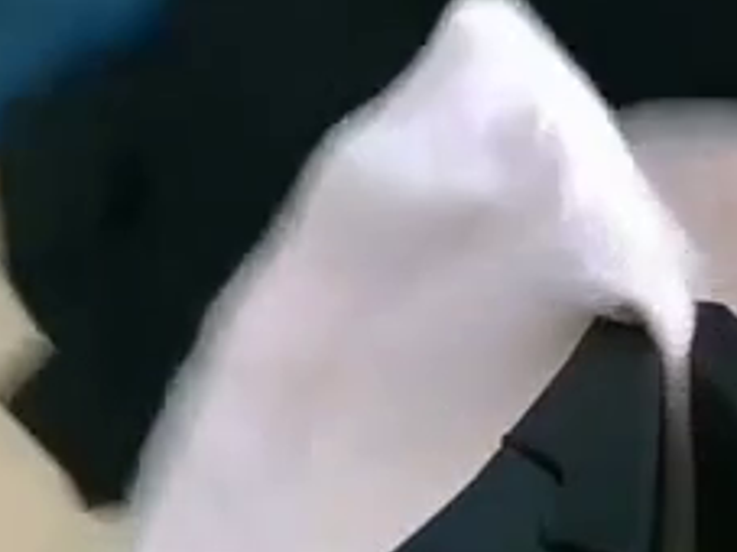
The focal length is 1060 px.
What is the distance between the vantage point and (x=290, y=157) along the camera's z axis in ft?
0.946

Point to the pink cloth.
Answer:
[488,280]

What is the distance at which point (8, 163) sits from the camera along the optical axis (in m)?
0.332

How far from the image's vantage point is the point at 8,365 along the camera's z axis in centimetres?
32.7

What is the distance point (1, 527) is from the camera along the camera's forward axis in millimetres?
311

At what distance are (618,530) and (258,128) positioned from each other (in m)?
0.245

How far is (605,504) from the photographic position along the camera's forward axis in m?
0.065

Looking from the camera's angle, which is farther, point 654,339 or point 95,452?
point 95,452

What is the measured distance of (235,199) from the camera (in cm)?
29.2

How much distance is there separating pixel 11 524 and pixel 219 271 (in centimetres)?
8.9

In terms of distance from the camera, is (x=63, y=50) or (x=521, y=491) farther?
(x=63, y=50)

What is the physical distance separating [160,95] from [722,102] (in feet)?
0.533

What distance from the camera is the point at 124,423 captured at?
0.287m

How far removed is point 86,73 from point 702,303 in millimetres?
265

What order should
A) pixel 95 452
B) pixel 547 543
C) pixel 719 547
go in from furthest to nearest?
pixel 95 452 → pixel 719 547 → pixel 547 543

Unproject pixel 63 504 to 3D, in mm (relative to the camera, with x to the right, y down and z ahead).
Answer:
(-78, 59, 307)

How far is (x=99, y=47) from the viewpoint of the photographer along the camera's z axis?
1.089 feet

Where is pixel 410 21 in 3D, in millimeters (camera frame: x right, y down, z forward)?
(12, -70, 288)
